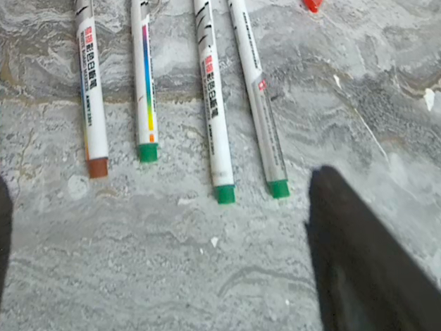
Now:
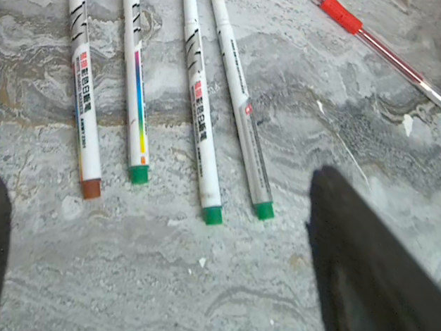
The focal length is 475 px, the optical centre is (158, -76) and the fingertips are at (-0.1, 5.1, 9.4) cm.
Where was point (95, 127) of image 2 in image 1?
[101, 104]
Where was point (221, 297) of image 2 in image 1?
[234, 277]
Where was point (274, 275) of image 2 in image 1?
[289, 254]
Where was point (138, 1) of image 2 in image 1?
out of view
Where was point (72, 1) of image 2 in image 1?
out of view
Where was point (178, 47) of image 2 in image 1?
[187, 21]
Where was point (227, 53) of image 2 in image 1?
[239, 26]
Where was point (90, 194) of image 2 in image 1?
[97, 173]
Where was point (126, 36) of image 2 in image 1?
[133, 10]
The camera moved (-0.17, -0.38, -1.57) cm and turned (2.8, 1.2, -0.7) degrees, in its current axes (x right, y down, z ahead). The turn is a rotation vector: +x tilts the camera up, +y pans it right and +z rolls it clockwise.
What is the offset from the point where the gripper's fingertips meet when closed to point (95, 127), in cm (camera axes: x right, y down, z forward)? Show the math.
In image 1: (101, 104)
Lens distortion: small
With the camera's turn undone = (101, 104) rotated by (-2.8, -1.2, 0.7) degrees = (87, 131)
Disparity in x = 87 − 95 = -8 px, too small to triangulate
Estimated depth ≈ 24.8 cm
Right of the camera ≈ -3.3 cm
Down from the camera ≈ 9.9 cm
Offset = (right, down, depth) − fingertips = (-3.3, 9.9, 24.8) − (-0.1, 5.1, 9.4) = (-3.2, 4.8, 15.4) cm
Would the fingertips close on that exact spot? no
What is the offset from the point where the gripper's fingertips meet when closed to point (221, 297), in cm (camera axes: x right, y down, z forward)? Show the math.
In image 1: (234, 277)
Lens distortion: small, but non-square pixels can throw off triangulation
Estimated depth ≈ 23.3 cm
Right of the camera ≈ 3.1 cm
Down from the camera ≈ 17.1 cm
Offset = (right, down, depth) − fingertips = (3.1, 17.1, 23.3) − (-0.1, 5.1, 9.4) = (3.2, 12.0, 13.9) cm
Would the fingertips close on that exact spot? no
